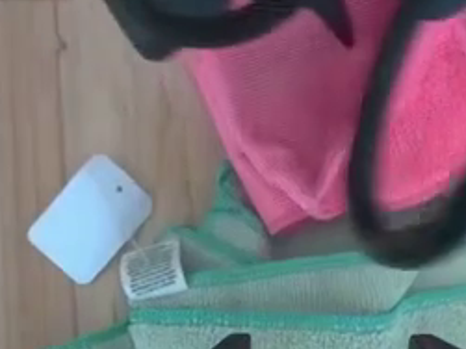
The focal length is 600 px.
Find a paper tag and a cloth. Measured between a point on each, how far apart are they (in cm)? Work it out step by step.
Paper tag: pixel (153, 273), depth ~ 23.7 cm
Cloth: pixel (281, 82), depth ~ 26.6 cm
Offset in the image plane ~ 9.8 cm
Depth offset = 26.6 - 23.7 = 2.9 cm
Straight-line distance = sqrt(offset in the image plane**2 + depth offset**2) = sqrt(9.8**2 + 2.9**2) = 10.2 cm
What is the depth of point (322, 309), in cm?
25.3
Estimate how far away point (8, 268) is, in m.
0.253
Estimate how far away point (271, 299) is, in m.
0.245
